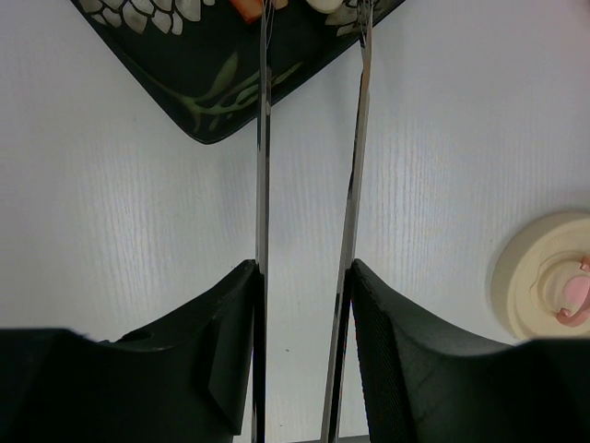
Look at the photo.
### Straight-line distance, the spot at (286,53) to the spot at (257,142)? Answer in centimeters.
Somewhere around 5.9 centimeters.

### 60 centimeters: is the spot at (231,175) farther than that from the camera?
Nope

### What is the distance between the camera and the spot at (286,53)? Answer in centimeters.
Its depth is about 22.4 centimeters.

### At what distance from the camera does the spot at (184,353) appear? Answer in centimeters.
Somewhere near 6.2 centimeters.

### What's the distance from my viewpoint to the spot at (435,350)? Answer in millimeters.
It's roughly 60 millimeters from the lens.

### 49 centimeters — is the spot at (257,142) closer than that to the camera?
Yep

